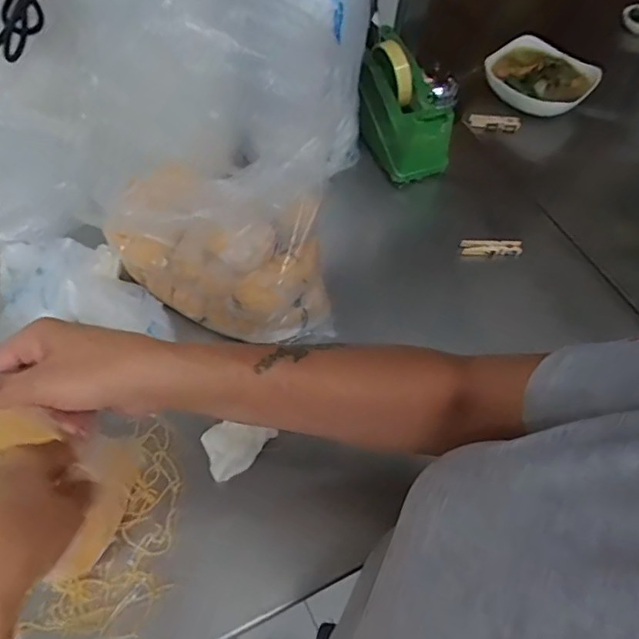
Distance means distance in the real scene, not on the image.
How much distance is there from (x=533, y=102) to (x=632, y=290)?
0.456 metres

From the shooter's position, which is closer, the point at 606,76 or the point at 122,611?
the point at 122,611

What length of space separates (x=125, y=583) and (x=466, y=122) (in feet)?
2.367

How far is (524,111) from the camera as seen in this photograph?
2.633 ft

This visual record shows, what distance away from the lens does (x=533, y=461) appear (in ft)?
0.840

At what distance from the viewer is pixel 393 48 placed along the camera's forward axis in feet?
2.115

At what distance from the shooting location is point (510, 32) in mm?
1218

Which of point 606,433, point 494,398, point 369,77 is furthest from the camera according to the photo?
point 369,77

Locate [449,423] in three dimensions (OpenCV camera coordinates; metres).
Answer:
(0.087, 0.070, 0.356)

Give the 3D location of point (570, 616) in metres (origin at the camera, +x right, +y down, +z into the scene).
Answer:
(0.095, 0.112, 0.200)

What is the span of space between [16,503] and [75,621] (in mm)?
230

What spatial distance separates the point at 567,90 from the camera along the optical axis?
818 mm

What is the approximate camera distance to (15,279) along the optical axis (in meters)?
0.546

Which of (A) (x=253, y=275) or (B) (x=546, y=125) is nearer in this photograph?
(A) (x=253, y=275)

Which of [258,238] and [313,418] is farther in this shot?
[258,238]

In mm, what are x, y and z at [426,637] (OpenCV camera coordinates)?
(47, 139, 231)

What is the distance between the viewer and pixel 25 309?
0.520 meters

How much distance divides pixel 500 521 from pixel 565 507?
0.098 feet

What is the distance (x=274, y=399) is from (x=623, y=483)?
0.202m

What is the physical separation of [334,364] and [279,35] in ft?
1.199

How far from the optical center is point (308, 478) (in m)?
0.515

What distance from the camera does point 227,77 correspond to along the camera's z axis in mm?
513

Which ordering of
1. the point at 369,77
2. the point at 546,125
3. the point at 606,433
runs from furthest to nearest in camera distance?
1. the point at 546,125
2. the point at 369,77
3. the point at 606,433
